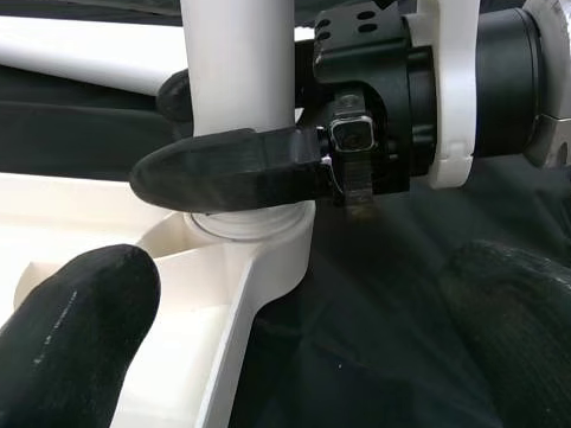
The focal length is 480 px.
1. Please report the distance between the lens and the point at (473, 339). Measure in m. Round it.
0.09 m, roughly.
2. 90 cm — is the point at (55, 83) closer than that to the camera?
Yep.
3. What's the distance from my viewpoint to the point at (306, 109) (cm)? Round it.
It's 17 cm away.
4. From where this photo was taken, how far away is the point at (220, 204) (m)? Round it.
Roughly 0.15 m from the viewpoint.
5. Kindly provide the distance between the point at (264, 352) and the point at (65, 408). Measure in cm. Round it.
~13 cm
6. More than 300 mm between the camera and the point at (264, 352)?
Nope.
